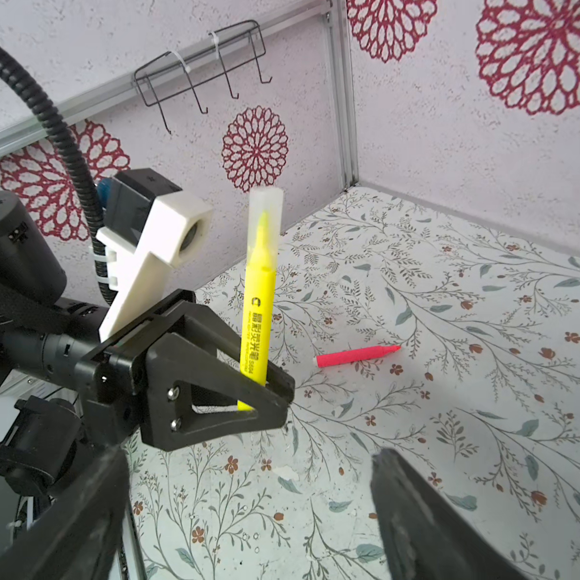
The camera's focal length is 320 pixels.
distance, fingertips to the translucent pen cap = 9.8 centimeters.
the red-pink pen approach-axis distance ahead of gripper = 30.5 centimeters.
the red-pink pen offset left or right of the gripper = Right by 15.6 centimeters.
